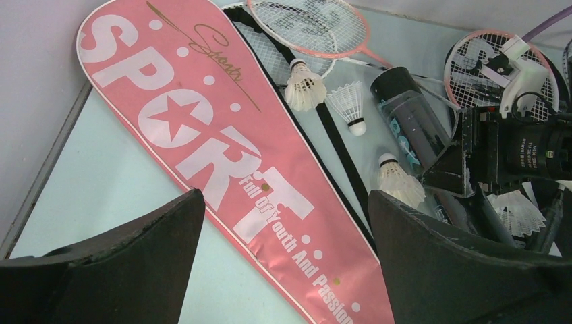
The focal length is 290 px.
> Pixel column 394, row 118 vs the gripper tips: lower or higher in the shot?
Higher
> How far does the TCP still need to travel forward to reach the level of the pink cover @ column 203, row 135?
211 mm
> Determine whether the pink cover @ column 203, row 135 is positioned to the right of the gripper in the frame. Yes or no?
No
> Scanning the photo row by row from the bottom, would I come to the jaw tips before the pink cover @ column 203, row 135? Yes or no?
Yes
